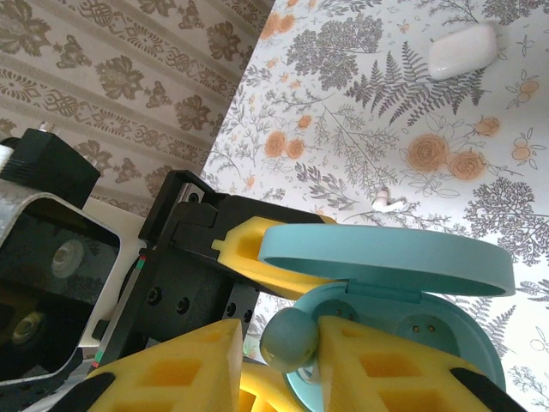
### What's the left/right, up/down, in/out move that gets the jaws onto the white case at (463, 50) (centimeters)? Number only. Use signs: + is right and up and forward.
[+18.1, +7.2, +28.1]

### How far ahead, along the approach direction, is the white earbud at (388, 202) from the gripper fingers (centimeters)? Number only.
25.6

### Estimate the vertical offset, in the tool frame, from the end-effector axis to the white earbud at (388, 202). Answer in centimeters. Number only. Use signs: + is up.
-7.7

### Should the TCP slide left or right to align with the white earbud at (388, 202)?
right

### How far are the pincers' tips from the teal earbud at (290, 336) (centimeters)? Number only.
1.1

